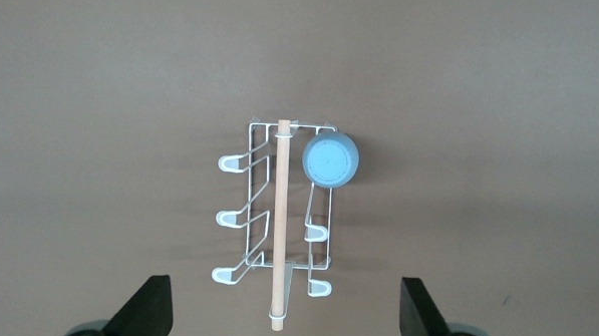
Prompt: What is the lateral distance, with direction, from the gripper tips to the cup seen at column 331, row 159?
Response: My estimate is 34 millimeters to the right.

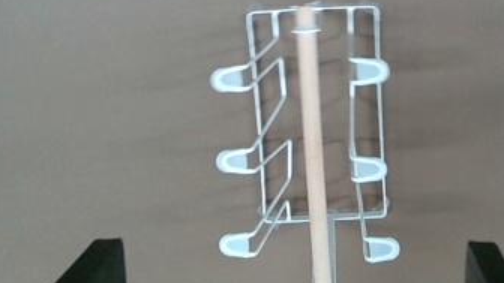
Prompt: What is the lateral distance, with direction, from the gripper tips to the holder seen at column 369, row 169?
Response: My estimate is 40 millimeters to the right.

